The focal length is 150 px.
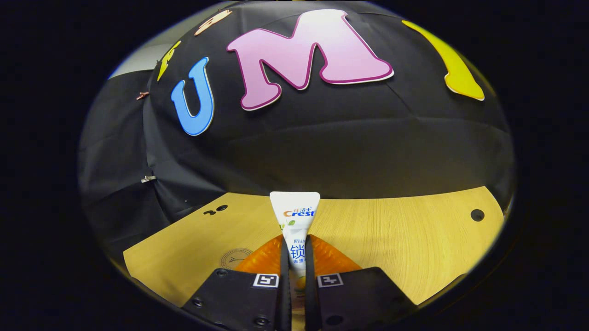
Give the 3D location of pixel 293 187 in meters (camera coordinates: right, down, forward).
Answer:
(-0.004, 0.061, 0.441)

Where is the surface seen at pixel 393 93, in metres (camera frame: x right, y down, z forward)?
(0.182, -0.161, 0.192)

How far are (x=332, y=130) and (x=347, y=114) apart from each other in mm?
50

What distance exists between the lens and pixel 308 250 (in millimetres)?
108

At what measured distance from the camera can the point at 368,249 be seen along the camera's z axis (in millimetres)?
198

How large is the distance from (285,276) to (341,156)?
28.9cm

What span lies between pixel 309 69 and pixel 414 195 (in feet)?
1.344

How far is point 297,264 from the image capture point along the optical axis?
100 mm

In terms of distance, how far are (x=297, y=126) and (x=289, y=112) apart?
1.57 inches

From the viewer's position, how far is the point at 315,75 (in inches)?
9.29

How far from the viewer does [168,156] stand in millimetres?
644

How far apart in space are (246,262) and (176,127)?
2.531ft

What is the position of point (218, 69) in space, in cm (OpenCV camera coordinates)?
(-23.4, -34.9, 30.5)

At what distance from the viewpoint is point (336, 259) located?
89 mm

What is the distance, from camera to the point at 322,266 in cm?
8.1

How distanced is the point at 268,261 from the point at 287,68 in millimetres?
360

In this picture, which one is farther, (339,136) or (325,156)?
(325,156)

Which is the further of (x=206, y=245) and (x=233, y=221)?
(x=233, y=221)

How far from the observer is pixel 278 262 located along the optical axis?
0.287ft

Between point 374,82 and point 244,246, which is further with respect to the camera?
point 244,246

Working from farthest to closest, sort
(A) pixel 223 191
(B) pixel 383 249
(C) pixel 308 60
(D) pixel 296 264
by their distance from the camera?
1. (A) pixel 223 191
2. (C) pixel 308 60
3. (B) pixel 383 249
4. (D) pixel 296 264

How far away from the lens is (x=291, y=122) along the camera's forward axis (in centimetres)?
31.8

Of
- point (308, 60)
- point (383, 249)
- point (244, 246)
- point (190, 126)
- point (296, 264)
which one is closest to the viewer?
point (296, 264)
